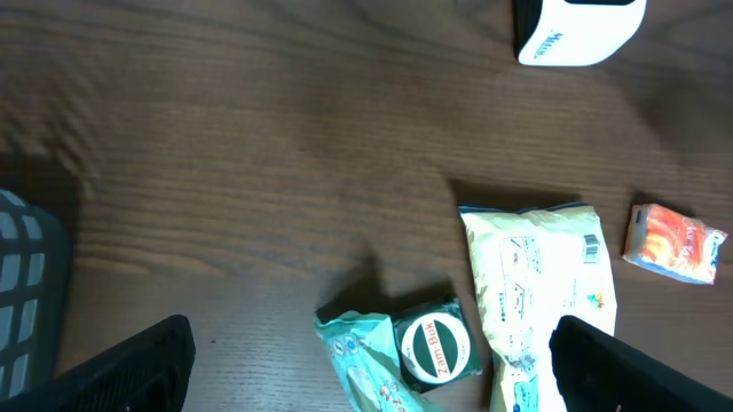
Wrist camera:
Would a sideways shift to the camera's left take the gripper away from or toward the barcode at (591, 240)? away from
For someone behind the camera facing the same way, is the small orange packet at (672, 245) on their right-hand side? yes
